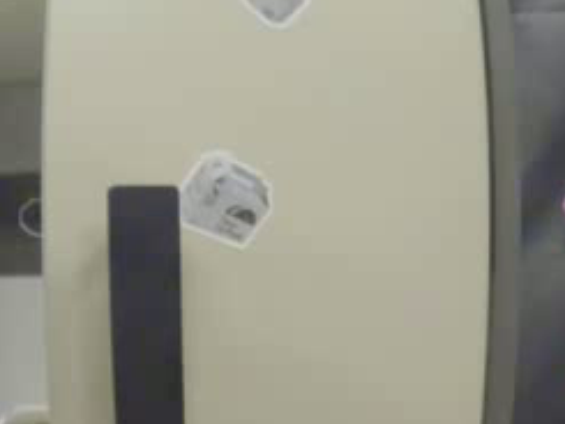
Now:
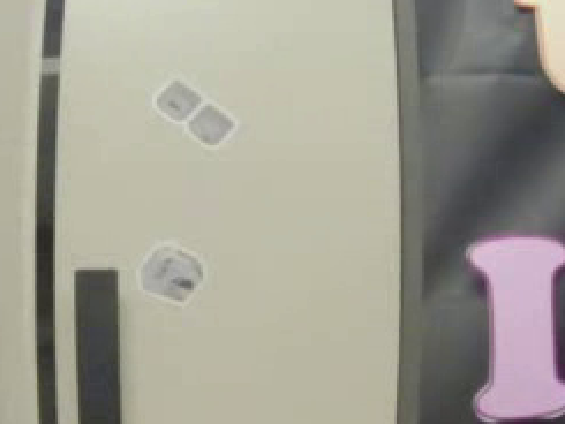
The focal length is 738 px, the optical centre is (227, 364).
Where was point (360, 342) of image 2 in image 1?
[440, 298]
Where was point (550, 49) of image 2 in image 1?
out of view
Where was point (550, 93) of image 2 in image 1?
out of view
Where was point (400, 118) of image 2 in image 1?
[482, 23]
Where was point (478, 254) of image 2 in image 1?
out of view
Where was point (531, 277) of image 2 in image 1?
out of view
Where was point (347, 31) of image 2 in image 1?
out of view
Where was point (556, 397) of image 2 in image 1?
out of view
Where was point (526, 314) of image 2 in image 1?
out of view
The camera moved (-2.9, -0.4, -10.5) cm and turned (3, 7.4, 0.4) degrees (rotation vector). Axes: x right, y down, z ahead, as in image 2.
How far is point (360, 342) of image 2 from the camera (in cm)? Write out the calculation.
Same point in image 1: (440, 298)
Lens distortion: too large to triangulate
Depth by eye ≈ 52.9 cm
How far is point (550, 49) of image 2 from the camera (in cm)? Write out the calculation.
Same point in image 1: out of view, so can't triangulate
Depth by eye ≈ 105.9 cm
